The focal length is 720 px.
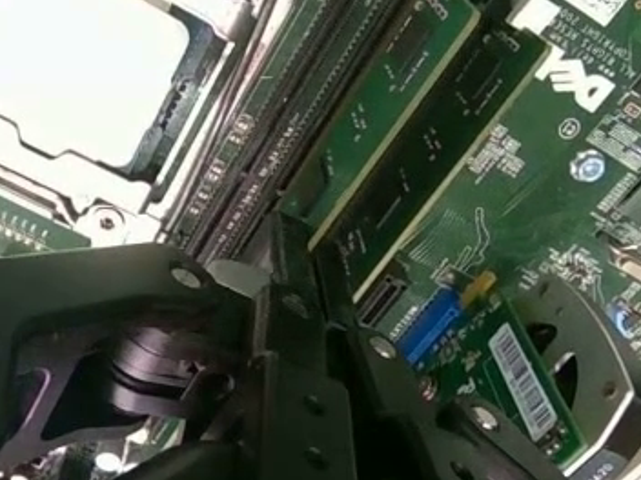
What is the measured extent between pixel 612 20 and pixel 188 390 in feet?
0.413

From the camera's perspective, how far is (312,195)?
0.563 feet

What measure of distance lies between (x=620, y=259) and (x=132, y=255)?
0.139 metres

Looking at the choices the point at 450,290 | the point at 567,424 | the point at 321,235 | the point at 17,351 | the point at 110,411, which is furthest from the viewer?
the point at 450,290

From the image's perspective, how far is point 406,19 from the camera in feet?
0.540

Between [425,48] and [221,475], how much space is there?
0.333ft

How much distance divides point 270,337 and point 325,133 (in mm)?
72

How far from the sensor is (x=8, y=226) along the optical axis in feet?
0.605

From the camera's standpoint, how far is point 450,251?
0.197m

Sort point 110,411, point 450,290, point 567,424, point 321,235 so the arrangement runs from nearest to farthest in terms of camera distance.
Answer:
1. point 110,411
2. point 567,424
3. point 321,235
4. point 450,290

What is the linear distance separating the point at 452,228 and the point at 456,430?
0.085 meters

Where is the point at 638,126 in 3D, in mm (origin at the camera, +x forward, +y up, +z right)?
(184, 27, 76)

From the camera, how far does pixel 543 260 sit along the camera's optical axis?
0.201m

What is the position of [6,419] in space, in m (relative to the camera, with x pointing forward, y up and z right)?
(0.071, -0.019, -0.033)

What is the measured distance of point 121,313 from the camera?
0.336 ft

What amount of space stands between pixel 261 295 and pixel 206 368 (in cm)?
2.0

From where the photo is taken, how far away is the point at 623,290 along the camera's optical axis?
20.7cm

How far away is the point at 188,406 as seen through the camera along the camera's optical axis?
11.6cm

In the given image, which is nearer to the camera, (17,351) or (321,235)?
(17,351)

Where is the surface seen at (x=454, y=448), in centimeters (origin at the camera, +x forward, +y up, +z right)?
(10.2, -3.0, 1.9)

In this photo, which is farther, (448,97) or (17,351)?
(448,97)

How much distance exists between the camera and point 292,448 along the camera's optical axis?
8.5cm
